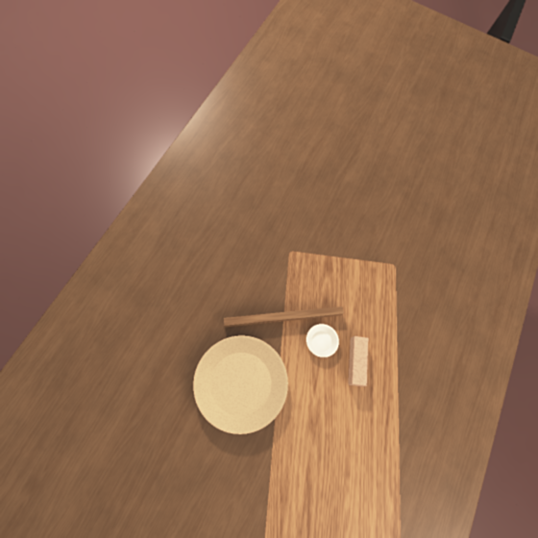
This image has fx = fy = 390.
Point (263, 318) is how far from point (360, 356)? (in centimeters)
18.5
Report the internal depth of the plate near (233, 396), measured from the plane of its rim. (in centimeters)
1.4
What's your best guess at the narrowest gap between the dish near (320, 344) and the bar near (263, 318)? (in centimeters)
1.5
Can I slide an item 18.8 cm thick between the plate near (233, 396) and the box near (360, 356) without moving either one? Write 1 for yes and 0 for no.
0
